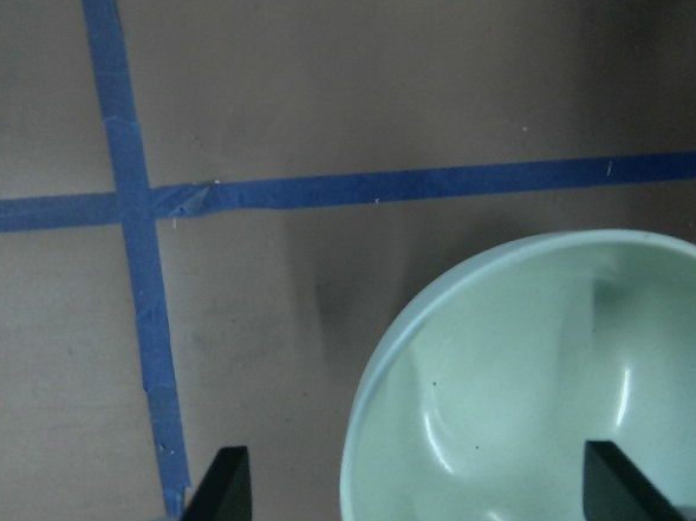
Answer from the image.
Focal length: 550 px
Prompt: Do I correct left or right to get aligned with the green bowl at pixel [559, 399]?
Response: My answer: right.

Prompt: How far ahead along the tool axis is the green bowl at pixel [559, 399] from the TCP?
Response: Something like 46 millimeters.

